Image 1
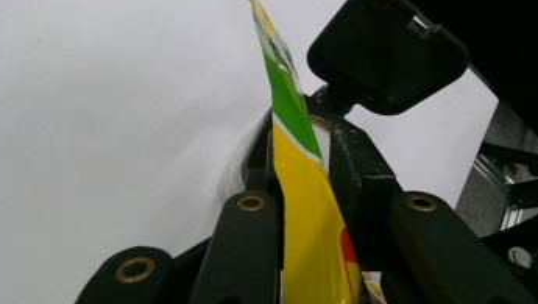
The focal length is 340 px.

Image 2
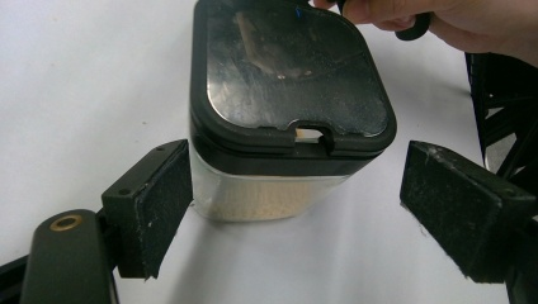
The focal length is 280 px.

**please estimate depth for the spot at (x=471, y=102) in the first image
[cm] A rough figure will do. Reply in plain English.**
Somewhere near 40 cm.

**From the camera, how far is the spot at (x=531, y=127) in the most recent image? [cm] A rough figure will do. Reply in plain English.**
Depth: 108 cm.

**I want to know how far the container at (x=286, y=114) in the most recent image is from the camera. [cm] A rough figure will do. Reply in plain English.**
About 9 cm.

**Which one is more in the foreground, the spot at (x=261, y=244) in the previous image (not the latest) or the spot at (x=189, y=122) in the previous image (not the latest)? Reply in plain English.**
Should be the spot at (x=261, y=244) in the previous image (not the latest).

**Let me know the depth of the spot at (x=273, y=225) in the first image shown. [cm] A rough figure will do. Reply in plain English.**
Roughly 7 cm from the viewpoint.

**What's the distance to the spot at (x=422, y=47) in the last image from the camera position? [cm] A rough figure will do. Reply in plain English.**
Close to 29 cm.

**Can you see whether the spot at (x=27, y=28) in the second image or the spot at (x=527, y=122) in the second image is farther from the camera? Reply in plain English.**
The spot at (x=527, y=122) in the second image is farther.

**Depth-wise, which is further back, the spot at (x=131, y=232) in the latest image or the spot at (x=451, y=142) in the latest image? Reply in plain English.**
The spot at (x=451, y=142) in the latest image.

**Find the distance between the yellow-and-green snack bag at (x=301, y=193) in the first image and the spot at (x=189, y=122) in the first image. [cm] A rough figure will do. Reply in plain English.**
Looks like 20 cm.

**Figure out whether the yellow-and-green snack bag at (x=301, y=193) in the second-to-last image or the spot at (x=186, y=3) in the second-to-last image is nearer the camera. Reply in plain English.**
The yellow-and-green snack bag at (x=301, y=193) in the second-to-last image is in front.

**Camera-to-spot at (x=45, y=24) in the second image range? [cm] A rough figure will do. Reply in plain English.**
Close to 18 cm.

